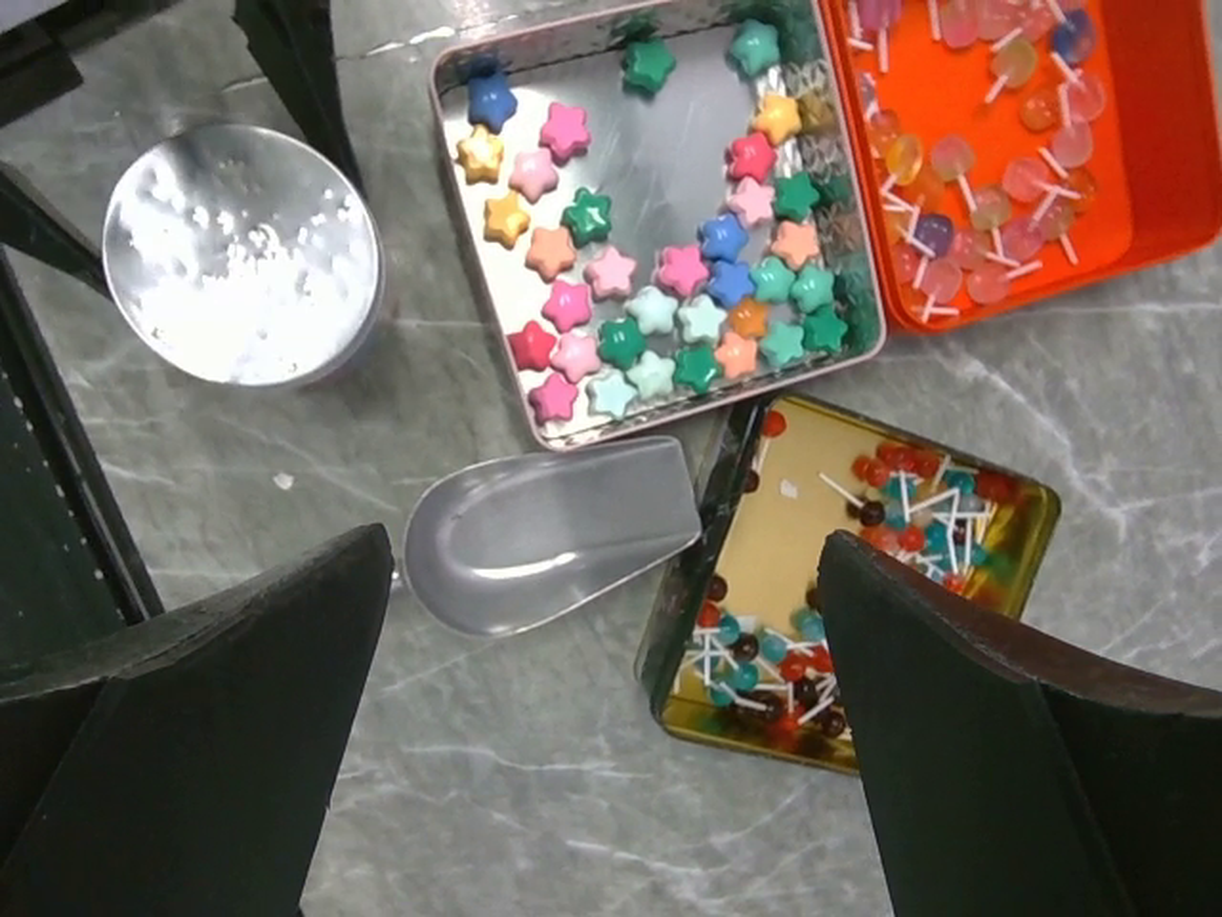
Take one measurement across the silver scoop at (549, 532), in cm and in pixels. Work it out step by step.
True span ≈ 8.0 cm
Edge pixels: (525, 455), (573, 609)
Span in pixels = √((573 - 525)² + (609 - 455)²) = 161 px
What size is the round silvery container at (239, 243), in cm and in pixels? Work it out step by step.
True span ≈ 8.5 cm
Edge pixels: (104, 255), (382, 255)
Span in pixels = 382 - 104 = 278 px
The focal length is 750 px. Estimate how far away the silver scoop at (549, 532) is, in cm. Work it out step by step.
Distance from the camera = focal length × true span / span in pixels = 750 × 8.0 / 161 = 37.3 cm
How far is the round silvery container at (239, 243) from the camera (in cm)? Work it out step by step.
Distance from the camera = focal length × true span / span in pixels = 750 × 8.5 / 278 = 22.9 cm
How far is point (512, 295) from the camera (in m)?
0.35
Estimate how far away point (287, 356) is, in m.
0.25
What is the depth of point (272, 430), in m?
0.35
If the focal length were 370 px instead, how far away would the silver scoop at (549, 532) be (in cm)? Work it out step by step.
Distance from the camera = focal length × true span / span in pixels = 370 × 8.0 / 161 = 18.4 cm
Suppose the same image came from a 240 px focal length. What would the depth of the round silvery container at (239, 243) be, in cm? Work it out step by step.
Distance from the camera = focal length × true span / span in pixels = 240 × 8.5 / 278 = 7.3 cm
